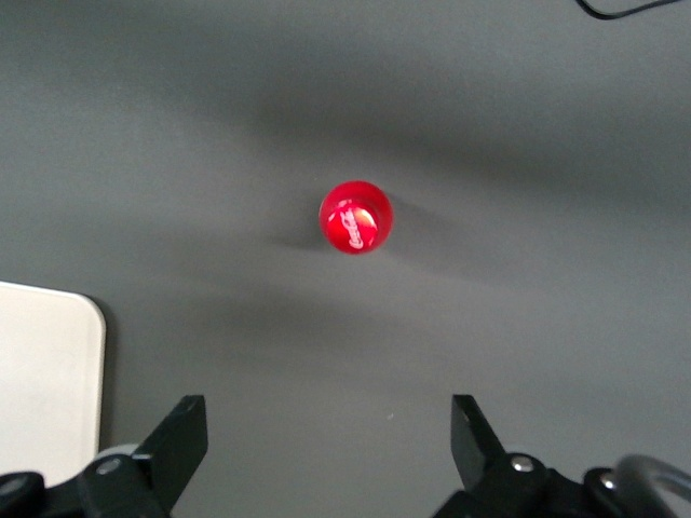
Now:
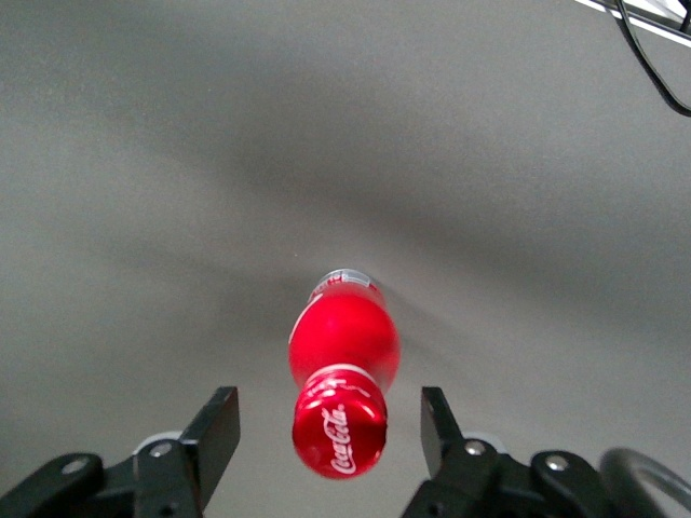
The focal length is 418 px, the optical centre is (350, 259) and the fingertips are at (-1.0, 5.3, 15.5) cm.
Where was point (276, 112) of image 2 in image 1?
[283, 72]
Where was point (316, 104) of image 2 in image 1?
[313, 61]
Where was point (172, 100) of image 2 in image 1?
[198, 75]
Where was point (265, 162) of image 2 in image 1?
[280, 111]
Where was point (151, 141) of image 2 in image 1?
[187, 108]
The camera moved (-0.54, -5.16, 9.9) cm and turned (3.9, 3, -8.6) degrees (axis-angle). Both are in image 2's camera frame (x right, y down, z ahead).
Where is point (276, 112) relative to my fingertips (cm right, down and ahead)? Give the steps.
Match in image 1: (283, 72)
Lens distortion: small, but there's too little parallax to triangulate reliably
Depth: about 28.6 cm
Right of the camera = (x - centre x) * depth / focal length = (276 - 350) * 28.6 / 418 = -5.1 cm
Down from the camera = (y - centre y) * depth / focal length = (112 - 259) * 28.6 / 418 = -10.1 cm
Offset = (right, down, depth) - fingertips = (-5.1, -10.1, 28.6) - (-1.0, 5.3, 15.5) = (-4.1, -15.4, 13.1) cm
Would closing now pinch that exact spot? no
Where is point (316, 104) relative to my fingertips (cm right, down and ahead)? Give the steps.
Match in image 1: (313, 61)
Lens distortion: small, but there's too little parallax to triangulate reliably
Depth: about 28.6 cm
Right of the camera = (x - centre x) * depth / focal length = (316 - 350) * 28.6 / 418 = -2.3 cm
Down from the camera = (y - centre y) * depth / focal length = (104 - 259) * 28.6 / 418 = -10.6 cm
Offset = (right, down, depth) - fingertips = (-2.3, -10.6, 28.6) - (-1.0, 5.3, 15.5) = (-1.3, -15.9, 13.1) cm
Would closing now pinch that exact spot? no
